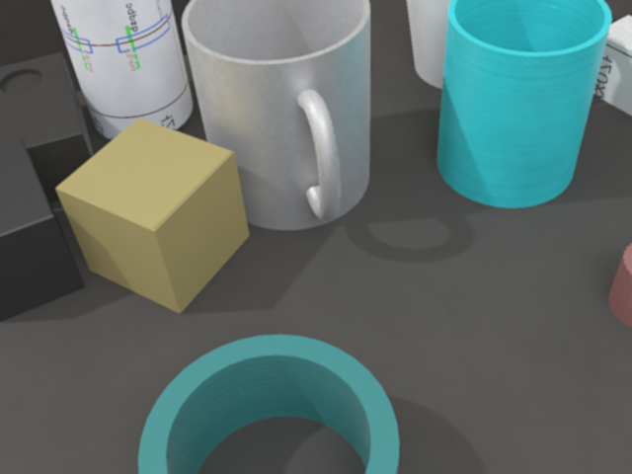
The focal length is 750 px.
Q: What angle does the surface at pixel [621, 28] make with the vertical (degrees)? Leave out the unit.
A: 90
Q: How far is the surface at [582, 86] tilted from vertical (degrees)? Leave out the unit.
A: 0
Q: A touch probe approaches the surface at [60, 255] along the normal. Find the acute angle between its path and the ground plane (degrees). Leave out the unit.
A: 0
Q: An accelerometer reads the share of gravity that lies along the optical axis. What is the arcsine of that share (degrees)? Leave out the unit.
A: 46
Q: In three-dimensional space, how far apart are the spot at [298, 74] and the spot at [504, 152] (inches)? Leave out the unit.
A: 4.8
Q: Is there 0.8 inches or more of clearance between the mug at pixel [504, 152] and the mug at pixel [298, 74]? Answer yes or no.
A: Yes
